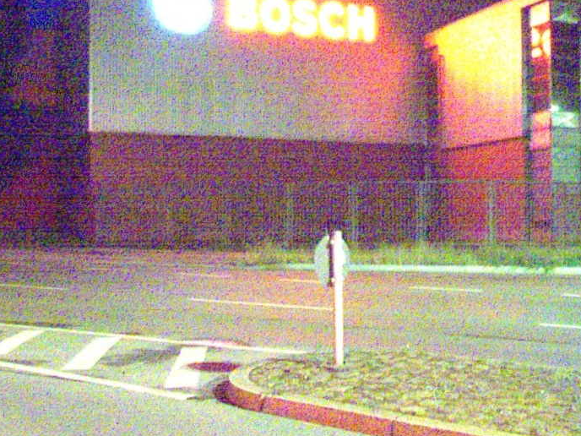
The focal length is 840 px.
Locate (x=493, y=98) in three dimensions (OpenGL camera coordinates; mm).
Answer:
(8262, 4720, -33441)

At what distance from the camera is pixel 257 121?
36633 millimetres

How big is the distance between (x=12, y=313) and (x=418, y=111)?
29.0m

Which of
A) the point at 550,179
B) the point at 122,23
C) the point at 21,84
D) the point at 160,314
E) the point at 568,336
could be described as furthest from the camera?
the point at 21,84

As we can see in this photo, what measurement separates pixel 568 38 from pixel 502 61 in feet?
20.8

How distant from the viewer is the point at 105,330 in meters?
10.5

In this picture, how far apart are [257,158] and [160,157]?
13.4 ft

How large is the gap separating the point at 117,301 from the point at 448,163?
83.3 ft

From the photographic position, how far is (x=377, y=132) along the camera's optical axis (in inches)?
1520

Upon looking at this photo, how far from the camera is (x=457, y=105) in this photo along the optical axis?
36.0 m

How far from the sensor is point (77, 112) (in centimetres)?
3783

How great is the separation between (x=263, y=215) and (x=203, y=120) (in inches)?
184

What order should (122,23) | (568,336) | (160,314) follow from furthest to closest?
(122,23) → (160,314) → (568,336)

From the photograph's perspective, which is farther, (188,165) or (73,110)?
(73,110)

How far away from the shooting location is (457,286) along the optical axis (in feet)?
50.9

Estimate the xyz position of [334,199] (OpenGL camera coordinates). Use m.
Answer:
(2.06, 0.79, -37.90)

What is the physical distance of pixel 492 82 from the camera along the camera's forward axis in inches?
1314

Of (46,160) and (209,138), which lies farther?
(46,160)

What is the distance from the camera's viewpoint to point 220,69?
3615 centimetres

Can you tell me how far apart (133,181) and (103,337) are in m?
25.5

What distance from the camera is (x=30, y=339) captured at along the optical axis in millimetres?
9955

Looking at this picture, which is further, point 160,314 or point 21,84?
point 21,84

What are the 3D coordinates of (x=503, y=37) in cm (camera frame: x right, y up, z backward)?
(850, 698, -3267)
